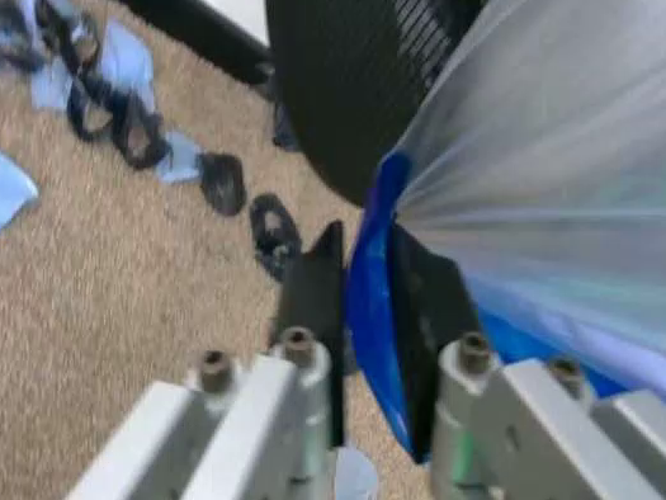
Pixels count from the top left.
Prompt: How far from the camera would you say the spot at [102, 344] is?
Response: The spot at [102, 344] sits about 319 millimeters away.

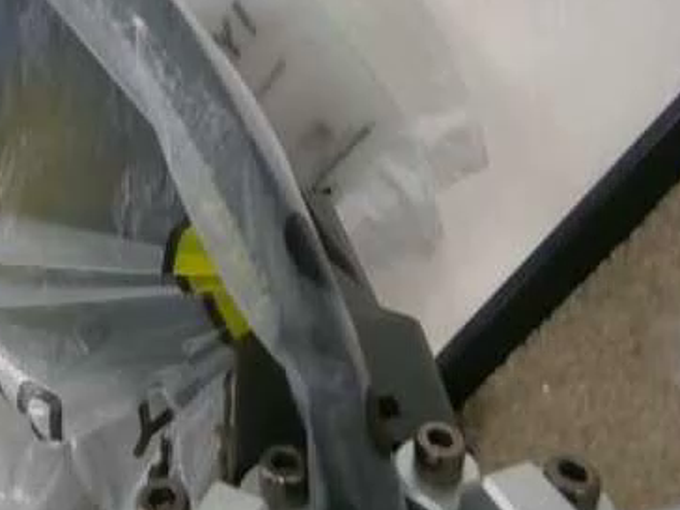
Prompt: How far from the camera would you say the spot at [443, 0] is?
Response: The spot at [443, 0] sits about 358 millimeters away.

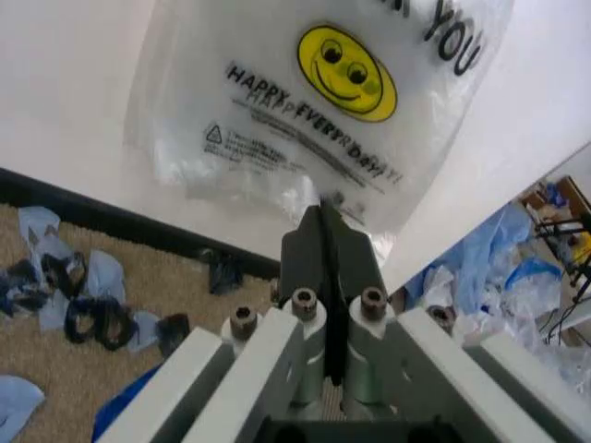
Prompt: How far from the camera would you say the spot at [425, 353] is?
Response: The spot at [425, 353] sits about 67 millimeters away.

